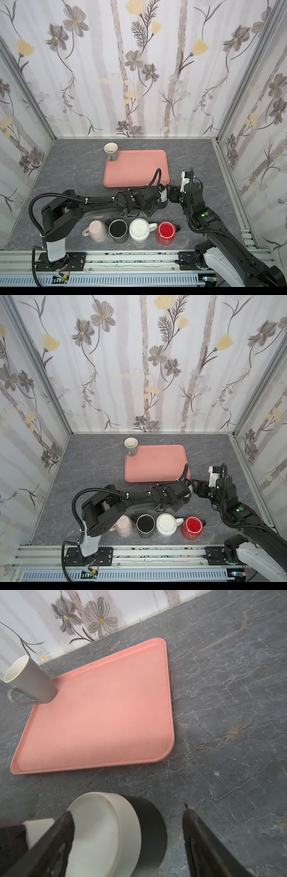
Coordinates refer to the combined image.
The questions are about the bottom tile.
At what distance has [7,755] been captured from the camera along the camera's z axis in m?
0.398

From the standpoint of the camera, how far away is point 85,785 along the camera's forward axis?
0.277 meters

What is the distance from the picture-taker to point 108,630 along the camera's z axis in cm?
50.3

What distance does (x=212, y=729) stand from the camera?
24.5cm

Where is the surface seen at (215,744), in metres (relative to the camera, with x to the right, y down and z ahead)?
(0.097, 0.013, 0.235)

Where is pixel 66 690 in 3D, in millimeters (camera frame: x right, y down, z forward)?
(-208, -109, 417)

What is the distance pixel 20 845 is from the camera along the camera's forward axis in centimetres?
8.5

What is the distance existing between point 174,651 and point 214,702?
0.144m

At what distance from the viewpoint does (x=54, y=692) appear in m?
0.420

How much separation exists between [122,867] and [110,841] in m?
0.020

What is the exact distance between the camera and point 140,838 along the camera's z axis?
14.5 cm

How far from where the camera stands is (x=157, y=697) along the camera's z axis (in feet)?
0.977

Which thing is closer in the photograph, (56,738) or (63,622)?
(56,738)

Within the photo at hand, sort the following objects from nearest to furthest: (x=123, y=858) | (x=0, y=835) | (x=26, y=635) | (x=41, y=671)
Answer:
(x=0, y=835), (x=123, y=858), (x=41, y=671), (x=26, y=635)

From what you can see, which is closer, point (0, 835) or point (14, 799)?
point (0, 835)

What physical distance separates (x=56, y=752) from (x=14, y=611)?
18.44 inches

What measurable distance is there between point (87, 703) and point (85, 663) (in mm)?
156
